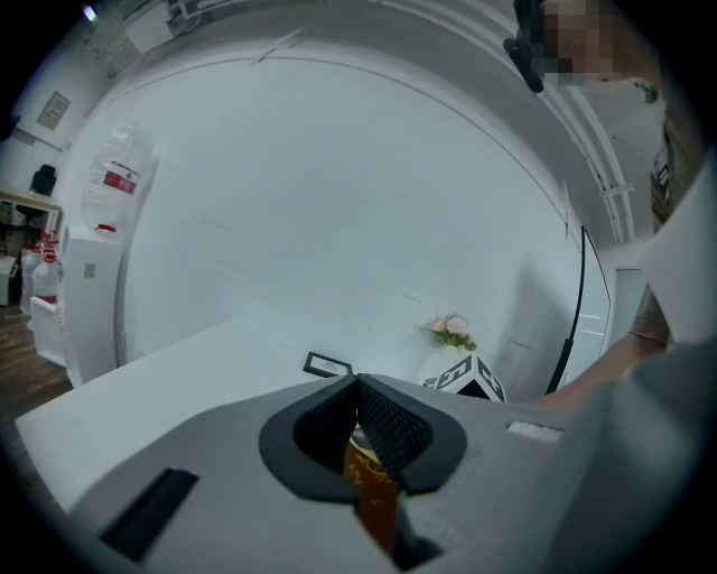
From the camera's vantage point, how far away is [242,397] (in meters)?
0.25

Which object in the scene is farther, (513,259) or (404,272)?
(513,259)

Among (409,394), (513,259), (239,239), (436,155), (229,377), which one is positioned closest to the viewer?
(409,394)

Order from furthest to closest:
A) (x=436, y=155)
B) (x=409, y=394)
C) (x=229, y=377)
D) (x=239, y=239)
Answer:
1. (x=436, y=155)
2. (x=239, y=239)
3. (x=229, y=377)
4. (x=409, y=394)

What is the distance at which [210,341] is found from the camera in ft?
1.17

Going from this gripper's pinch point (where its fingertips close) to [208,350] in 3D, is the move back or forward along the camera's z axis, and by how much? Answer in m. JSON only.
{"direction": "forward", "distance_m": 0.213}

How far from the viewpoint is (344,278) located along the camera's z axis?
1.871ft

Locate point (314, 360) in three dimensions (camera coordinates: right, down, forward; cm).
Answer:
(-14.2, 23.8, 50.6)

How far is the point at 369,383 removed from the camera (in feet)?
0.31

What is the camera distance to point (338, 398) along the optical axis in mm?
83

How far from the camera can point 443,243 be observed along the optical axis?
0.62m

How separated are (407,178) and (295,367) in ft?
2.57

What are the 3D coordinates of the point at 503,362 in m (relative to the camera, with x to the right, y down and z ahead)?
(0.791, 0.419, 0.709)

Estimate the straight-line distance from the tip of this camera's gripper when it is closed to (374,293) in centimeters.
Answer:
48.0

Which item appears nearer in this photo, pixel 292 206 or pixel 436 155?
pixel 292 206

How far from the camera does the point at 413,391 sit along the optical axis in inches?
3.26

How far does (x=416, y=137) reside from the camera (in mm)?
607

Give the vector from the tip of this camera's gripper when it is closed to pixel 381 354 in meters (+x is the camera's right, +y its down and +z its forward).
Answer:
(0.076, 0.202, 0.488)

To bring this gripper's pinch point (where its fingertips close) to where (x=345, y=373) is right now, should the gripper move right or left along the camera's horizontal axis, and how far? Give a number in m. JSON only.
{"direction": "left", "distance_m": 0.049}

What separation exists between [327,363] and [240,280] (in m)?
0.41

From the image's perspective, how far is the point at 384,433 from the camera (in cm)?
7.3

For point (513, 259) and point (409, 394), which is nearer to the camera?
point (409, 394)

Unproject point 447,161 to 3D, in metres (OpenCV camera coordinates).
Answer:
(0.415, -0.581, 0.630)

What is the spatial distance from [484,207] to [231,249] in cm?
109.8

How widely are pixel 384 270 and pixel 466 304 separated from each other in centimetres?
39.6

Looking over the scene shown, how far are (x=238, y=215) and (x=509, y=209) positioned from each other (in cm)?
128.2

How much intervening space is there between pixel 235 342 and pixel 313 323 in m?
0.25
